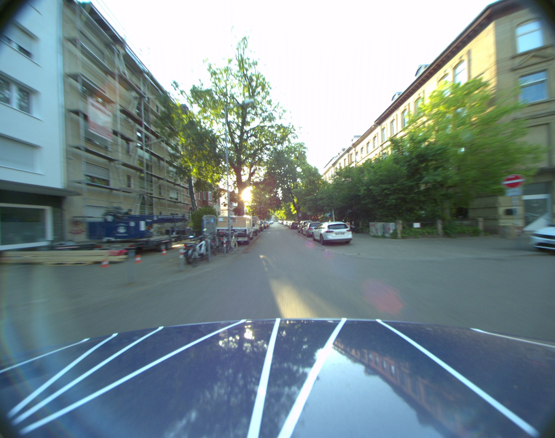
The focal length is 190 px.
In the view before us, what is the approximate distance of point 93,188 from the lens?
41.6 ft

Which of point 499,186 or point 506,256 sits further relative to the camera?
point 499,186

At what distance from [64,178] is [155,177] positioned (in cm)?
788

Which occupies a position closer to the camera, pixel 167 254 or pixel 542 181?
pixel 167 254

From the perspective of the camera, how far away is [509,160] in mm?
11033

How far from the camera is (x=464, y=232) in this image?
13121 millimetres

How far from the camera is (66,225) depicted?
10996mm

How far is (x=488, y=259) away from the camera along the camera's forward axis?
777 cm

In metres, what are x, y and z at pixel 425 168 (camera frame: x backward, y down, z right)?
(-12.05, -3.27, 9.06)

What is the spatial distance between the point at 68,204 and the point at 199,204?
19.4 metres

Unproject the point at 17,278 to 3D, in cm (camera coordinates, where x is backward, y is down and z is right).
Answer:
(-663, 194, -887)

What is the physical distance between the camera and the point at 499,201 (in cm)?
1311

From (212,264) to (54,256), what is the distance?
647 centimetres

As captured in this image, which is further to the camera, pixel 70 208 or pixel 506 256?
pixel 70 208

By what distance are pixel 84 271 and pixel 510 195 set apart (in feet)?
58.4

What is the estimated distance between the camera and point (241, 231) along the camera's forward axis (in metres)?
12.9

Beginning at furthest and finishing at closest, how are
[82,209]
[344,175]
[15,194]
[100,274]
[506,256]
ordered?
[344,175]
[82,209]
[15,194]
[506,256]
[100,274]

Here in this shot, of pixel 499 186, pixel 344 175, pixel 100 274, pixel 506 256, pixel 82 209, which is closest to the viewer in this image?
pixel 100 274

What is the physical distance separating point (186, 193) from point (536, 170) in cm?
3056

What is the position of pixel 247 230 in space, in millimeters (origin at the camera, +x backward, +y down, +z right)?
(-12911, 603, -2052)

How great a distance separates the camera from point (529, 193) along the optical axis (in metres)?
12.6

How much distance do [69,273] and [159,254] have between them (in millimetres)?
4007

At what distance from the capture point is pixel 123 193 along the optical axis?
48.7ft
